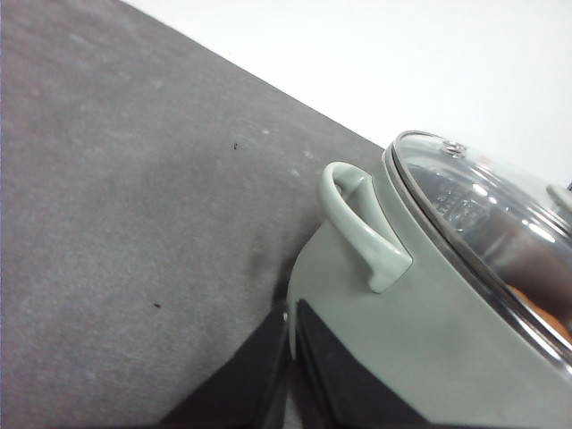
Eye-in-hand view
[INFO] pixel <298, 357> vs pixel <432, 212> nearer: pixel <298, 357>
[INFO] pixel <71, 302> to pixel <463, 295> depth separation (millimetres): 58
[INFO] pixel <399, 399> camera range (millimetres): 76
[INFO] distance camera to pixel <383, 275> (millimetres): 188
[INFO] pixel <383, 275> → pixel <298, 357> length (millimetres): 93
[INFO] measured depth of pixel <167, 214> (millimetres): 320
